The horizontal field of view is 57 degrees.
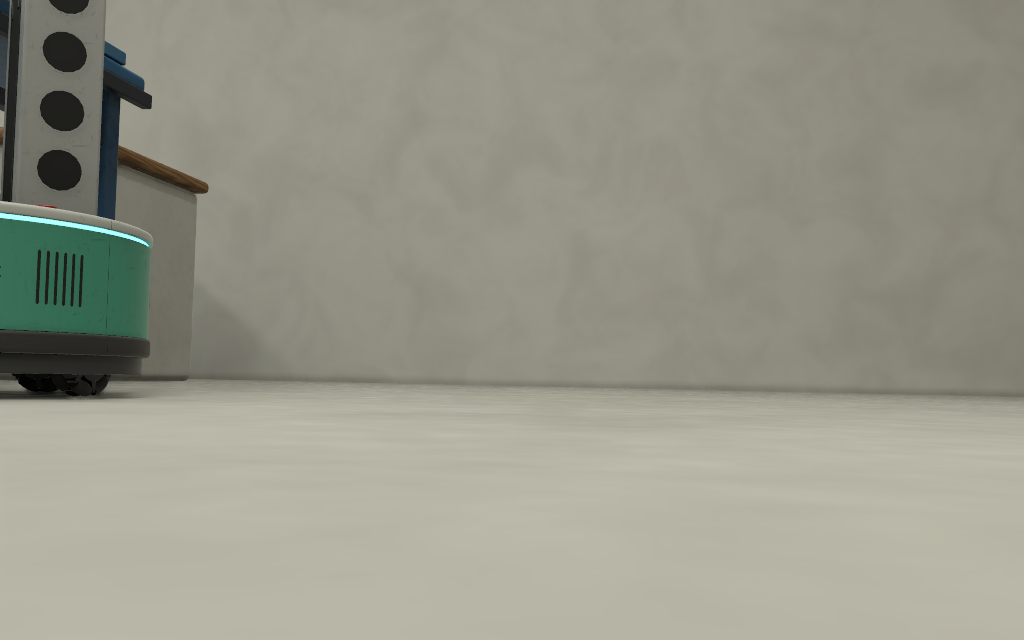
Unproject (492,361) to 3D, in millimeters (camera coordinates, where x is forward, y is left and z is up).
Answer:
(4971, 102, -217)

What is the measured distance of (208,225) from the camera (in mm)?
5271

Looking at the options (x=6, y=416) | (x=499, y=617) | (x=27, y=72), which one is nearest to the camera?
(x=499, y=617)

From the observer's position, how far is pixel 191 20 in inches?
211.25

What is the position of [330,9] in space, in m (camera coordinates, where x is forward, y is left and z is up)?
(5.237, 1.000, 1.710)

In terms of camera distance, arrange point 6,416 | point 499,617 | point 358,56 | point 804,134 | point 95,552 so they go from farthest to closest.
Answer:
point 358,56 → point 804,134 → point 6,416 → point 95,552 → point 499,617

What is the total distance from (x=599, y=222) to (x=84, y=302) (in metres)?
3.733

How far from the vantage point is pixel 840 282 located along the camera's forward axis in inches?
185.78

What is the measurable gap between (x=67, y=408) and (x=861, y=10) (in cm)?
467.1

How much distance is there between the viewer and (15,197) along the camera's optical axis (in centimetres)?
149.0

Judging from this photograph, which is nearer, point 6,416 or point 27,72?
point 6,416

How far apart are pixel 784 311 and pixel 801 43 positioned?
1366mm

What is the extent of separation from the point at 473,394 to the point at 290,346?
3.019 m

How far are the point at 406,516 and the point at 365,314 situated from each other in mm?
4862

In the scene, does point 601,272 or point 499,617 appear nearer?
point 499,617

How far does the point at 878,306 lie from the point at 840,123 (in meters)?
0.936

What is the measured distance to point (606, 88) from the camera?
4.966 meters

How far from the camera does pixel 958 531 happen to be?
286 millimetres

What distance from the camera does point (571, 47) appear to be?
16.436ft

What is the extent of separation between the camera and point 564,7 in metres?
5.029

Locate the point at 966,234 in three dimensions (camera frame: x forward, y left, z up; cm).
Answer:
(464.0, -221.8, 41.7)

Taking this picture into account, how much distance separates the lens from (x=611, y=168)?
4936 millimetres

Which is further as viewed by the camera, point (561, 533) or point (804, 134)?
point (804, 134)
